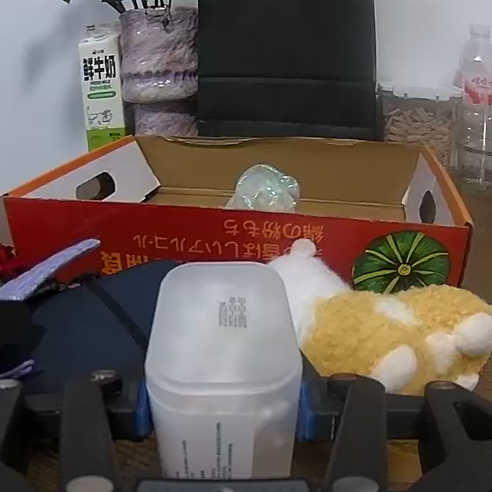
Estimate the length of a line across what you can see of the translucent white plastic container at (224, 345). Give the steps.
Actual size ≈ 3.6 cm
Opposite edges: (144, 370), (302, 370)
Size in the image = 302 - 144 = 158 px
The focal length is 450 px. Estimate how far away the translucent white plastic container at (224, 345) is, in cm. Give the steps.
Distance from the camera = focal length · actual size / size in the image = 450 · 3.6 / 158 = 10.3 cm
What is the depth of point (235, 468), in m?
0.101
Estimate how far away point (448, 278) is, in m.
0.246
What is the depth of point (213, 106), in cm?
63.9
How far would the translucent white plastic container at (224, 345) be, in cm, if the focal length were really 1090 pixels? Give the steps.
Distance from the camera = focal length · actual size / size in the image = 1090 · 3.6 / 158 = 24.8 cm
